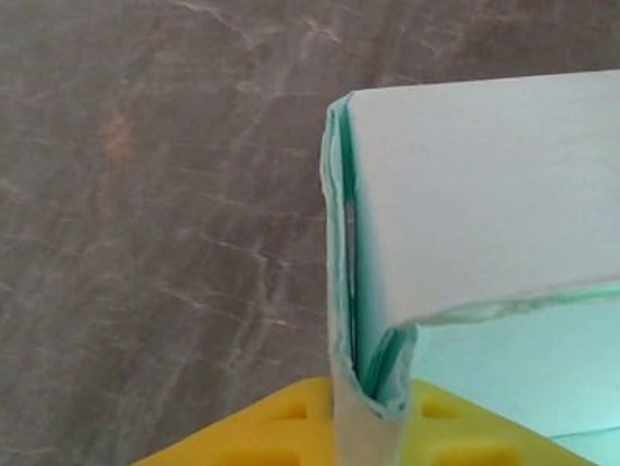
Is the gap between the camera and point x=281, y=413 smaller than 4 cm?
no
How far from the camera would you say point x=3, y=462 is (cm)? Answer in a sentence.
From the lens, point x=3, y=462 is about 20.8 cm away.
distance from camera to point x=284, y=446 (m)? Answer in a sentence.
The distance from the camera to point x=284, y=446 is 0.074 m.
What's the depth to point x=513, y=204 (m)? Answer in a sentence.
The range from the camera to point x=513, y=204 is 0.065 m.
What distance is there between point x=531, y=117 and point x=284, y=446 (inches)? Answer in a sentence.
The vector from point x=531, y=117 to point x=284, y=446 has a length of 1.9 in.
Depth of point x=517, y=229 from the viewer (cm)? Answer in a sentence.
The distance from the camera to point x=517, y=229 is 6.2 cm.
